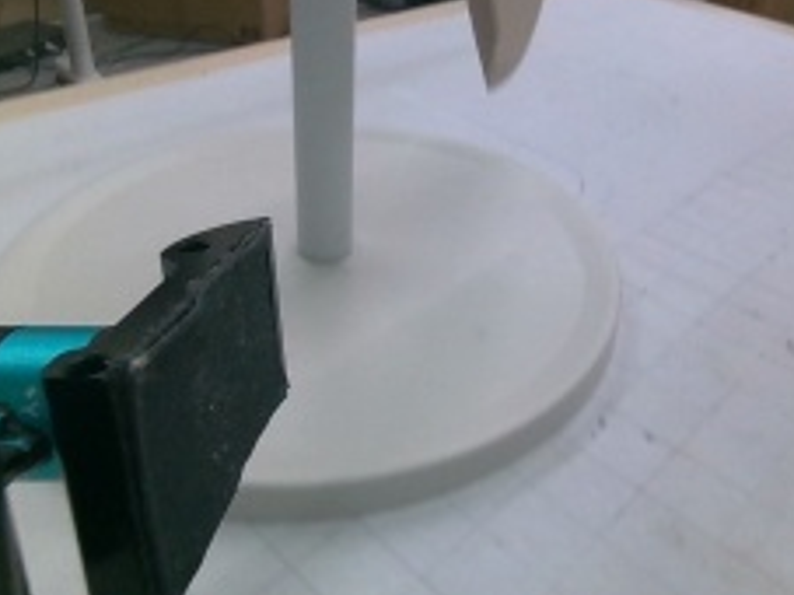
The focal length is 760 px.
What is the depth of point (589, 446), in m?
0.217
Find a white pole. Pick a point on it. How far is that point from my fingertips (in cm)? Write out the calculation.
Where the fingertips would meet: pixel (558, 278), depth ≈ 11.4 cm
White pole: pixel (330, 117), depth ≈ 23.8 cm
Forward = object depth - fingertip depth = 23.8 - 11.4 = 12.4 cm
Right of the fingertips ≈ -6.1 cm
Down from the fingertips ≈ -4.2 cm
Total distance = sqrt(forward^2 + right^2 + down^2) = sqrt(12.4^2 + (-6.1)^2 + (-4.2)^2) = 14.4 cm
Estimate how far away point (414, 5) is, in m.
2.638
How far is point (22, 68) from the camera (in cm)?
202.0
